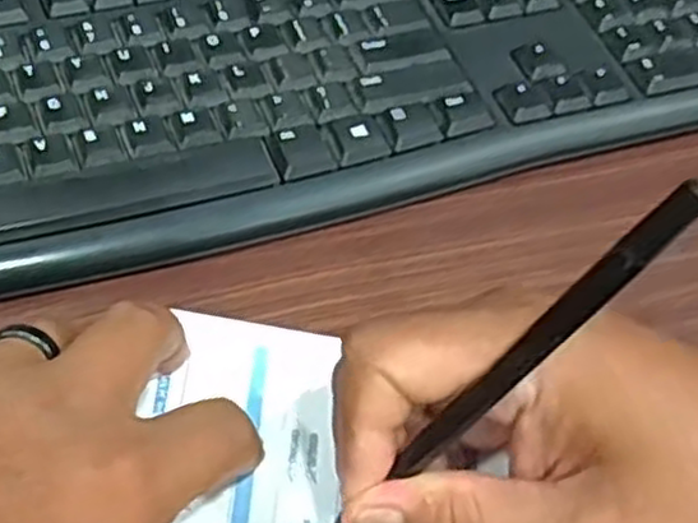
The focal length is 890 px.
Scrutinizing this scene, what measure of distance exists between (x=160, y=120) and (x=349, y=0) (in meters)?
0.109

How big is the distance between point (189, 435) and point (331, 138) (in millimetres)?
163

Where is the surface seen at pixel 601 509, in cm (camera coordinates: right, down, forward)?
(6.1, 6.2, 23.4)

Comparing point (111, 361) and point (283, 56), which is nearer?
point (111, 361)

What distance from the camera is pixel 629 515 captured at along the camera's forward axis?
0.766 feet

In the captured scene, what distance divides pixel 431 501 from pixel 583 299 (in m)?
0.069

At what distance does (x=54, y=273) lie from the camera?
11.83 inches

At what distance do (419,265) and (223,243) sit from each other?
75mm

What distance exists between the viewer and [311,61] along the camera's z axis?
0.374m

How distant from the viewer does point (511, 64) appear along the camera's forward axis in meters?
0.397

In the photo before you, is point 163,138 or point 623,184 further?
point 623,184

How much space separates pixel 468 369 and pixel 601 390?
3.2 centimetres

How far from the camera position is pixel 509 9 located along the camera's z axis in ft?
1.373

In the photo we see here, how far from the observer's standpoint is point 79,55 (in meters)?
0.347

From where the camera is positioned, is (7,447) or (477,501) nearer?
(7,447)

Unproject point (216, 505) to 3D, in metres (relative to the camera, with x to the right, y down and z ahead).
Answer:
(-0.041, 0.076, 0.270)

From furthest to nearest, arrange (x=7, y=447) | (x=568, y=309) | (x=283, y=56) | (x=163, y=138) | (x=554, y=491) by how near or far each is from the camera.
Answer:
1. (x=283, y=56)
2. (x=163, y=138)
3. (x=554, y=491)
4. (x=568, y=309)
5. (x=7, y=447)

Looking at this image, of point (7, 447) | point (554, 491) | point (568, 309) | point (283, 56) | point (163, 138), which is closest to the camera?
point (7, 447)

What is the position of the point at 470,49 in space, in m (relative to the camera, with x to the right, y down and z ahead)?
(0.049, -0.089, 0.398)

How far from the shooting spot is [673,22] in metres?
0.432

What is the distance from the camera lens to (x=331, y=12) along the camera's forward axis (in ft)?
1.287

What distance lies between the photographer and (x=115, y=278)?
1.028 ft

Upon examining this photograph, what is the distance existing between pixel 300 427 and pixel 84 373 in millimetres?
93
